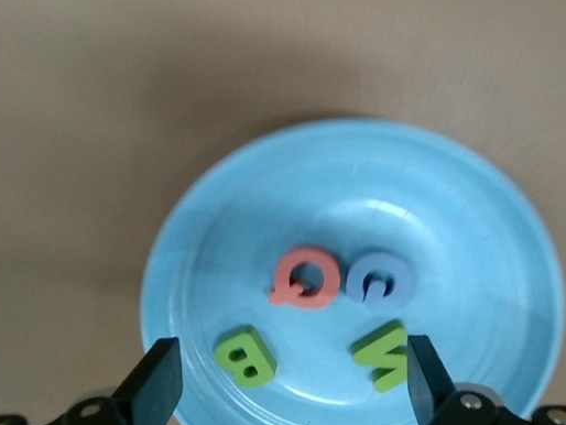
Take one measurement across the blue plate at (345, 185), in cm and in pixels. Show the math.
Actual size ≈ 19.4 cm
Opposite edges: (143, 286), (563, 286)
Apparent size = 563 - 143 = 420 px
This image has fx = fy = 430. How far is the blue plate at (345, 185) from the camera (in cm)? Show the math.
Depth = focal length · actual size / apparent size = 430 · 19.4 / 420 = 19.9 cm
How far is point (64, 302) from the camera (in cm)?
22.8
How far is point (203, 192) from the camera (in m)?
0.190
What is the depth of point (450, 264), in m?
0.213
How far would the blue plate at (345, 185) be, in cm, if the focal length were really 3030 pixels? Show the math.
Depth = focal length · actual size / apparent size = 3030 · 19.4 / 420 = 140.0 cm
